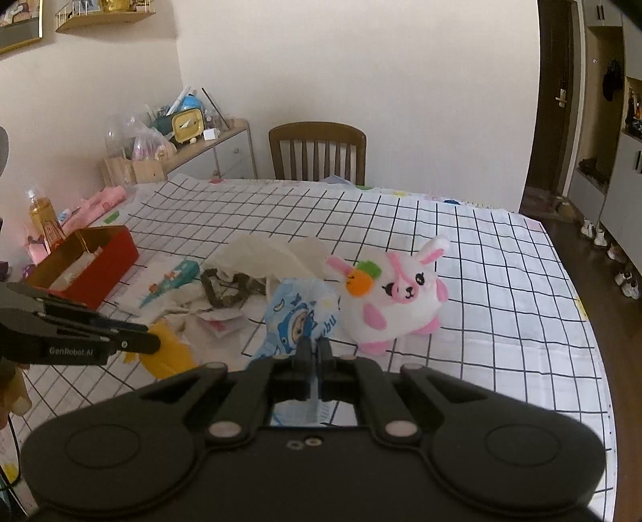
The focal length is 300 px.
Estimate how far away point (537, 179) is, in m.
2.221
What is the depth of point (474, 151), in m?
1.051
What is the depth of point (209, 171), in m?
1.037
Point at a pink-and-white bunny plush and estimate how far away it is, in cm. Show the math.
Location: (393, 294)
Edges: (387, 251), (403, 335)
Apparent size = √((403 − 387)² + (335 − 251)²) = 86 px
Physical size ≈ 8.1 cm
Depth = focal length × physical size ÷ apparent size = 300 × 8.1 ÷ 86 = 28.3 cm
